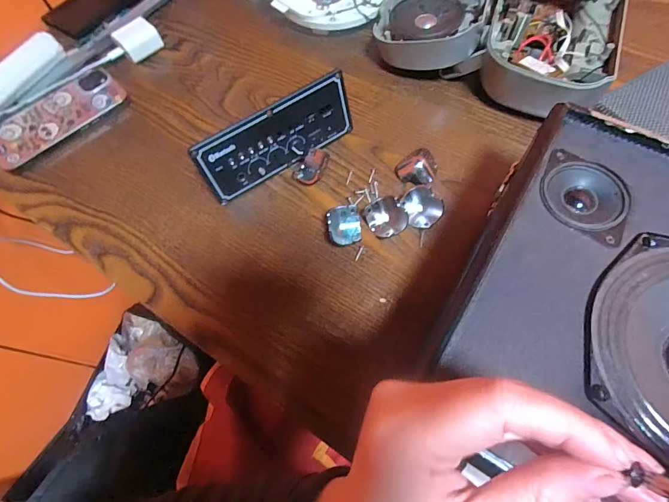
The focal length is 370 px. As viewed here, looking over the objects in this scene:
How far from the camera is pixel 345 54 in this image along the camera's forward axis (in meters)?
0.420

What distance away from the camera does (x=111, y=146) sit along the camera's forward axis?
0.375 metres

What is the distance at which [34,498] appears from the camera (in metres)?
0.404

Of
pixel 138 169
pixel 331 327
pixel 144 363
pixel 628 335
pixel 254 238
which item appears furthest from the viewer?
pixel 144 363

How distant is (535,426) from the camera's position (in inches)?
4.17

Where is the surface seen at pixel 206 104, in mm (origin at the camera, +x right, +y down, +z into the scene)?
(-137, -157, 393)

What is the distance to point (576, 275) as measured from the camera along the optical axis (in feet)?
0.685

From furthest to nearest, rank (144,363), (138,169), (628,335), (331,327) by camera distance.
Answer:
1. (144,363)
2. (138,169)
3. (331,327)
4. (628,335)

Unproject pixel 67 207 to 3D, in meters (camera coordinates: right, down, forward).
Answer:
(-0.249, -0.040, 0.342)

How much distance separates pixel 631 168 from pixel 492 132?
0.487 feet

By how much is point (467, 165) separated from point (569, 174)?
0.120 metres

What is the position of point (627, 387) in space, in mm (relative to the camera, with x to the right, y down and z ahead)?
(147, 69, 184)

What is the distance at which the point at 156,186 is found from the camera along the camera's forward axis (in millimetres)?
354

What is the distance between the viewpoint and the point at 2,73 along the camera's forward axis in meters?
0.364

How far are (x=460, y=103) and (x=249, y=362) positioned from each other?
1.070 ft

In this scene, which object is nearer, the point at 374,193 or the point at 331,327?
the point at 331,327

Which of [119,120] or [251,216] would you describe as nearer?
[251,216]

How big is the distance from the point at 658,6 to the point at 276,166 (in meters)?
0.476

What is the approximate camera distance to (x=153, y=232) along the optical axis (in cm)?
33.3

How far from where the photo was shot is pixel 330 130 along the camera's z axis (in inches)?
13.98

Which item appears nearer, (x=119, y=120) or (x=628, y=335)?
(x=628, y=335)

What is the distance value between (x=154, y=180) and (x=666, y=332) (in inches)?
16.03

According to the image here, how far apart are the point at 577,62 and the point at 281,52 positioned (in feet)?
1.008
